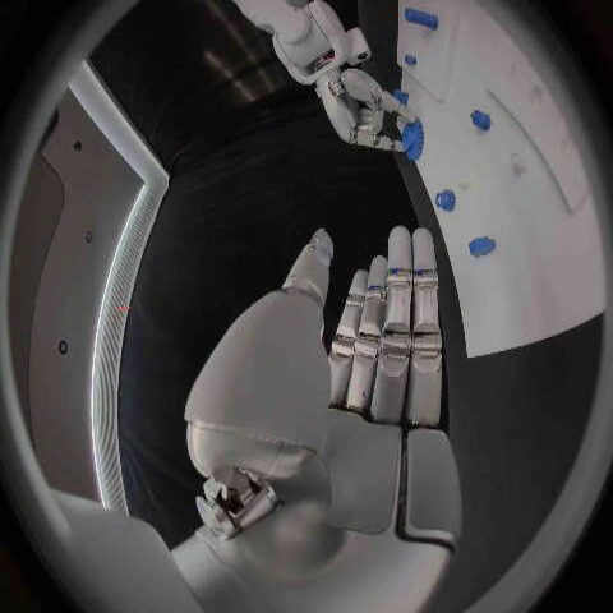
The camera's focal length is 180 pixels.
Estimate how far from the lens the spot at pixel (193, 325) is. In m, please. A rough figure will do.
0.70

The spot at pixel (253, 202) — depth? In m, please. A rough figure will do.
0.84

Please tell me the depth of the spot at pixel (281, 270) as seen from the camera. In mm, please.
699

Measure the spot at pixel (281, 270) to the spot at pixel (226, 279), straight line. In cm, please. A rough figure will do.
27

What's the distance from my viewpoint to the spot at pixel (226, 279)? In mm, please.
741

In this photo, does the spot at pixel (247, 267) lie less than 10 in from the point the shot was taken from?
No

